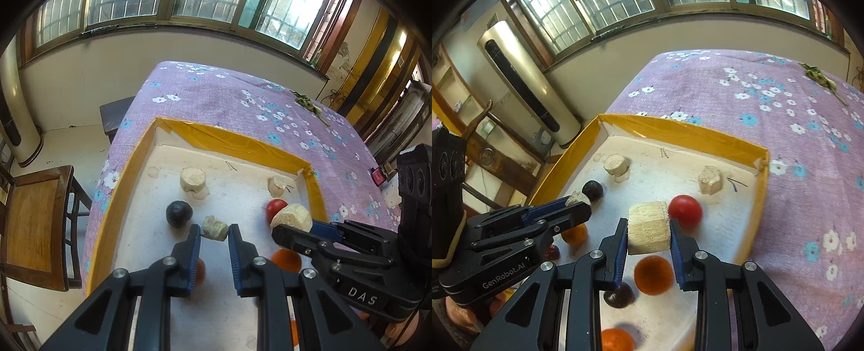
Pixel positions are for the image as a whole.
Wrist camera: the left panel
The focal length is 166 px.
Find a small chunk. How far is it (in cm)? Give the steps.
Position in the image: (214, 228)
Endpoints: (211, 239), (218, 219)
Apparent span = √((218 − 211)² + (239 − 219)²) = 21 px
True span ≈ 1.5 cm
Depth = focal length × true span / apparent span = 166 × 1.5 / 21 = 11.9 cm
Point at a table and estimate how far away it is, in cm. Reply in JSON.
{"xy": [216, 89], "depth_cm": 33.3}
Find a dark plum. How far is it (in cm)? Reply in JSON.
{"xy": [178, 213], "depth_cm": 14.6}
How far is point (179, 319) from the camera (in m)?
0.109
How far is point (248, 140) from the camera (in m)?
0.202
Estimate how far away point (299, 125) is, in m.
0.364
